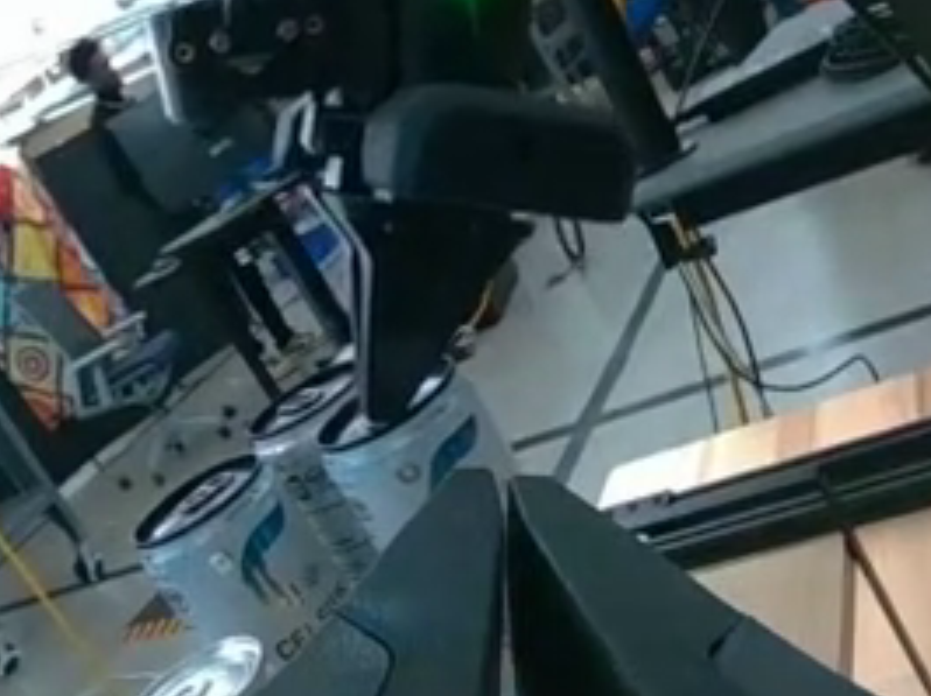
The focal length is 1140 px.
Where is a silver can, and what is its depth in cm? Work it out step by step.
Pixel: (253, 578)
Endpoints: (179, 617), (296, 522)
Apparent size = √((296 − 179)² + (617 − 522)²) = 151 px
Real size ≈ 5.1 cm
Distance from the camera = focal length × real size / apparent size = 1140 × 5.1 / 151 = 38.5 cm
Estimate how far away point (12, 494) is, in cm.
447.2
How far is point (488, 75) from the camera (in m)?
0.323
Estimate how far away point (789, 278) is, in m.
3.487
